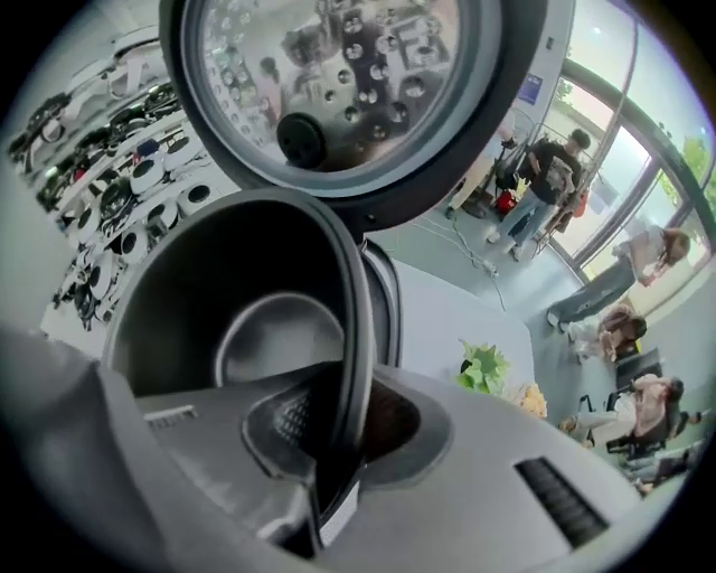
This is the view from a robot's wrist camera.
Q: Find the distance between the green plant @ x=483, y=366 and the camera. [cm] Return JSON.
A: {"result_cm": 20.8}
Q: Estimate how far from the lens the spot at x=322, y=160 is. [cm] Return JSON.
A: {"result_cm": 12.0}
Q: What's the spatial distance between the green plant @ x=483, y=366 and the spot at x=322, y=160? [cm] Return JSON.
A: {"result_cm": 33.3}
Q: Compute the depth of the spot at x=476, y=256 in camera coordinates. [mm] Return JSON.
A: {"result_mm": 1496}
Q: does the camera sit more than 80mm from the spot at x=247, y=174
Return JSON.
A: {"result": true}
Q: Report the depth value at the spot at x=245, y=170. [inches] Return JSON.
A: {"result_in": 5.5}
